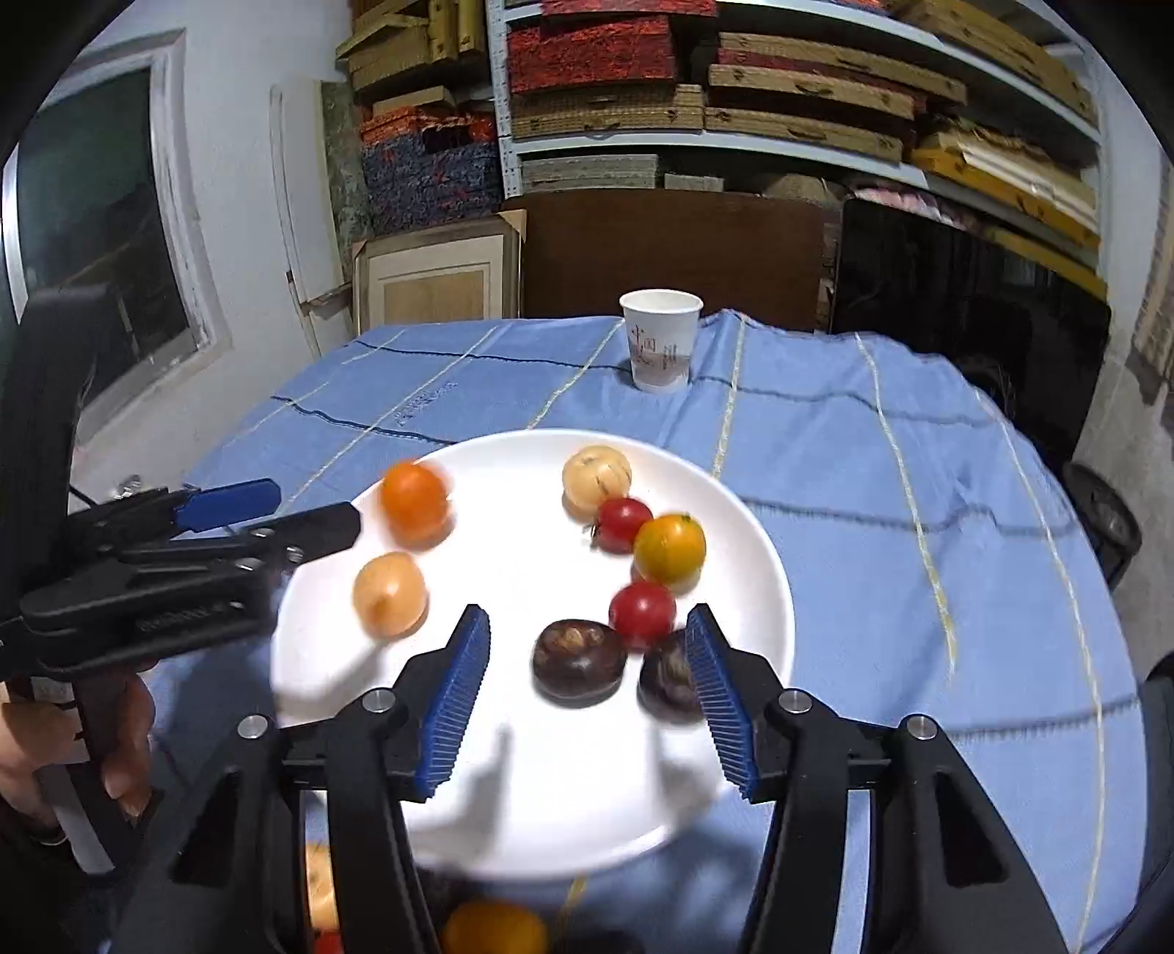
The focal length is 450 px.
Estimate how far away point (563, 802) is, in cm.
15.1
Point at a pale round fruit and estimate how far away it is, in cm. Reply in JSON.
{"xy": [389, 594], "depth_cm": 20.4}
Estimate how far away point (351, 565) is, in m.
0.24
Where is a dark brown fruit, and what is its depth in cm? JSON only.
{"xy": [580, 657], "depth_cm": 17.7}
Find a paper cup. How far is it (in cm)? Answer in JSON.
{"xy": [658, 316], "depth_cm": 34.9}
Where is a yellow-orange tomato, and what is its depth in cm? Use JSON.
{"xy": [413, 494], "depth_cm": 24.1}
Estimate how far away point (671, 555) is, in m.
0.21
